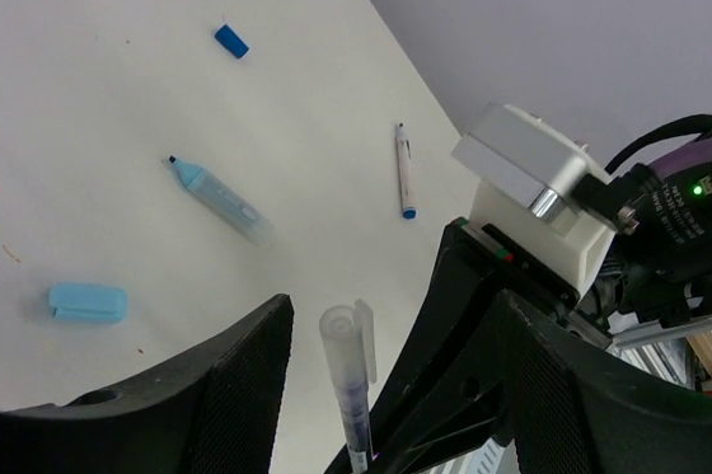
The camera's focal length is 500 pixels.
What width must the gripper clear to close on the pale blue cap at x=88, y=303? Measure in m.
0.024
Of the dark blue cap at x=232, y=41 and the white pen at x=403, y=170, which one is farther from the camera?
white pen
How far are the white pen at x=403, y=170 and the dark blue cap at x=232, y=41 from each other? Measure in m.
0.240
